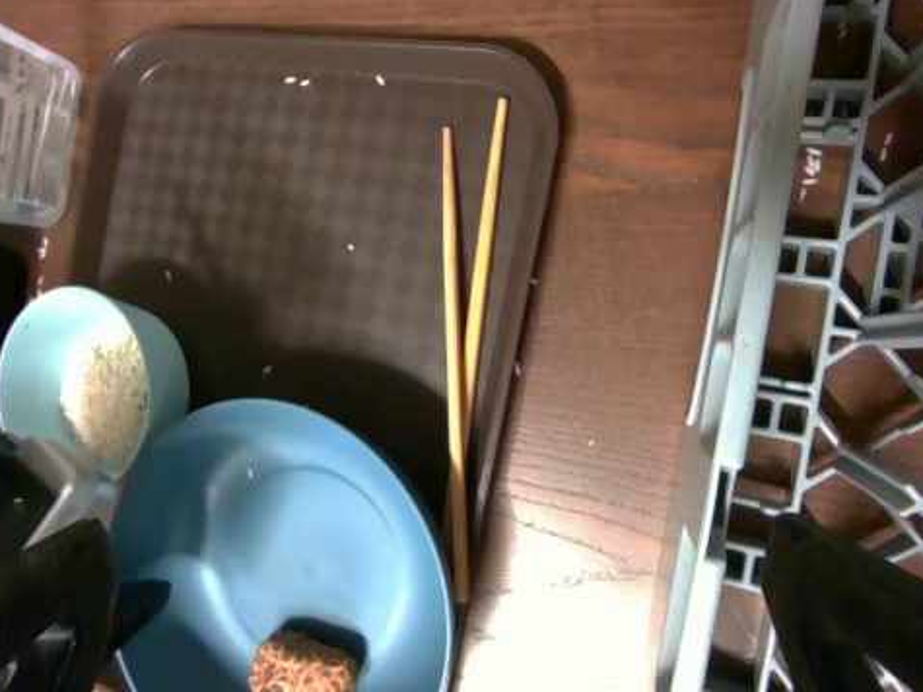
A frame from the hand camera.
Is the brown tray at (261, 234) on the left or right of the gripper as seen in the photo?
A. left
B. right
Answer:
A.
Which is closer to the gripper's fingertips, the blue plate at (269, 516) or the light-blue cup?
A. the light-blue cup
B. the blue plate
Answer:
B.
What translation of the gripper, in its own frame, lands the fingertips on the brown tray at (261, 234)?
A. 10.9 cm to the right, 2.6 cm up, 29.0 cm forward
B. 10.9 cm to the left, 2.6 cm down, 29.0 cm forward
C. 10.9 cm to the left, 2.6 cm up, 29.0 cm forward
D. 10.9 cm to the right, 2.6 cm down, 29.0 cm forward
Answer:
B.
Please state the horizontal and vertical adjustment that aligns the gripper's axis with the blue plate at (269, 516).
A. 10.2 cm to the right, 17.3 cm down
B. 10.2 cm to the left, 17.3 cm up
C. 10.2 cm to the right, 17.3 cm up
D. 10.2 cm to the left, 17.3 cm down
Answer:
D.
